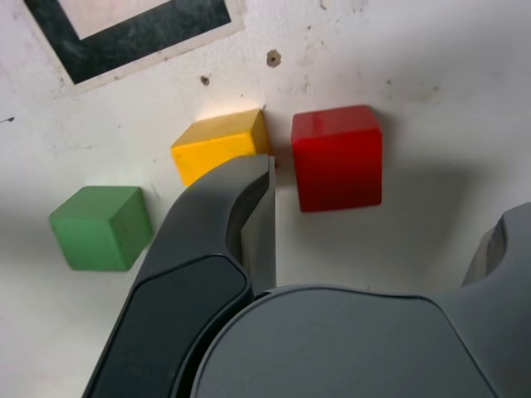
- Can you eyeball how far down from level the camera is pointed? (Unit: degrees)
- 58 deg
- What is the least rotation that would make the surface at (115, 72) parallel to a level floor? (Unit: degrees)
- 0 deg
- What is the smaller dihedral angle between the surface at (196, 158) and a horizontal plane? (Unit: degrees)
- 2 deg
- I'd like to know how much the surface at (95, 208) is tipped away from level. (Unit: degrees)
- 89 deg
